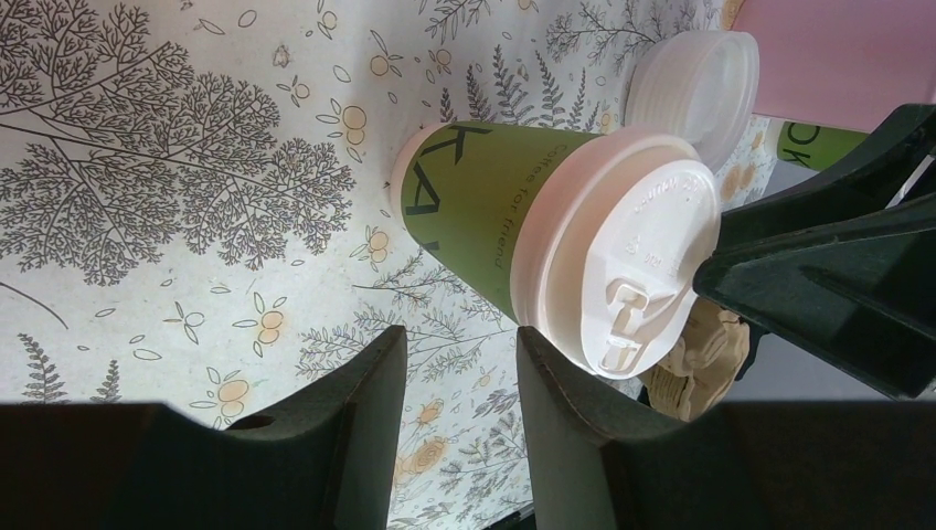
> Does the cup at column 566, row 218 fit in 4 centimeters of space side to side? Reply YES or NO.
NO.
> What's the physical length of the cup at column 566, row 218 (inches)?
At its longest, the cup at column 566, row 218 measures roughly 4.9 inches.
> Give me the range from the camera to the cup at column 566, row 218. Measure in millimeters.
In camera coordinates, the cup at column 566, row 218 has a depth of 136 millimeters.
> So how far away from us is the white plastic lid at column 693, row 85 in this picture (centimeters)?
The white plastic lid at column 693, row 85 is at a depth of 27.9 centimeters.
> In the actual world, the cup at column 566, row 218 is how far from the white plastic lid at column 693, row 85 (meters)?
The direct distance between the cup at column 566, row 218 and the white plastic lid at column 693, row 85 works out to 0.200 meters.
